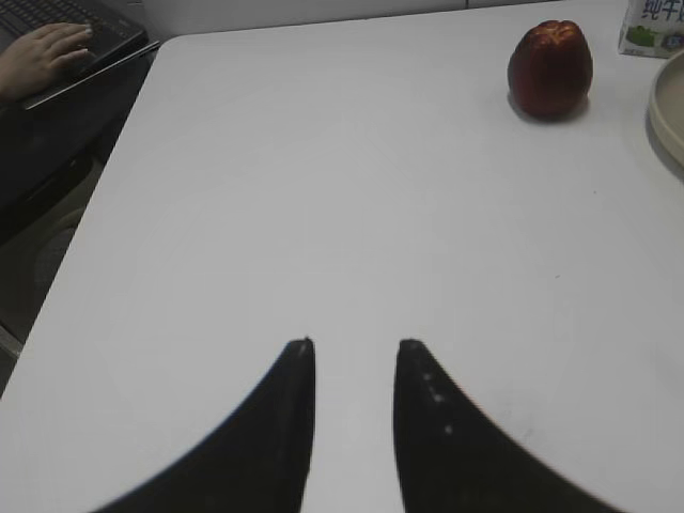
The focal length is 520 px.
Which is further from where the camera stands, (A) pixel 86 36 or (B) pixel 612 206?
(A) pixel 86 36

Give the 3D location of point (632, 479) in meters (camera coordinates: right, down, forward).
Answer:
(0.159, 0.131, 0.290)

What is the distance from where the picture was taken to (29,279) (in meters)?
0.846

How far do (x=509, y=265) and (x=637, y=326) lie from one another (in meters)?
0.087

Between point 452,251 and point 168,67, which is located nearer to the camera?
point 452,251

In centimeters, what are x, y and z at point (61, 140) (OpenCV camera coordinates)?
(-33.5, -11.8, 63.3)

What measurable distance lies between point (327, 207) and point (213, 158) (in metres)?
0.137

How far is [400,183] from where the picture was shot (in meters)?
0.446

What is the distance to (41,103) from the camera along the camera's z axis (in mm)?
680

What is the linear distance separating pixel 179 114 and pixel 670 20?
18.97 inches

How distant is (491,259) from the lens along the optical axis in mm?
383

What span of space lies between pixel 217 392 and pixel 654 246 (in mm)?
319

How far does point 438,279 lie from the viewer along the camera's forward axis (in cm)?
37.8

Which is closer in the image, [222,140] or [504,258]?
[504,258]

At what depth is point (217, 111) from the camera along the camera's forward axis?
55.1 centimetres

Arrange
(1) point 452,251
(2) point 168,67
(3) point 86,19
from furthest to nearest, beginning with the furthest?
1. (3) point 86,19
2. (2) point 168,67
3. (1) point 452,251

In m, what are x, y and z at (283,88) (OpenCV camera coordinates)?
(-0.062, -0.161, 0.562)

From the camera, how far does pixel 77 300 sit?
417mm

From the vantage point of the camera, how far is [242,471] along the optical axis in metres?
0.069

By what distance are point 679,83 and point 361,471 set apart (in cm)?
42.3

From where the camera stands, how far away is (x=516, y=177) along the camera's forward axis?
43.0 cm

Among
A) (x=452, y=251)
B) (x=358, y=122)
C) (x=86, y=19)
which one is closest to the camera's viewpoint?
(x=452, y=251)

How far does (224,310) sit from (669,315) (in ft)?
0.989
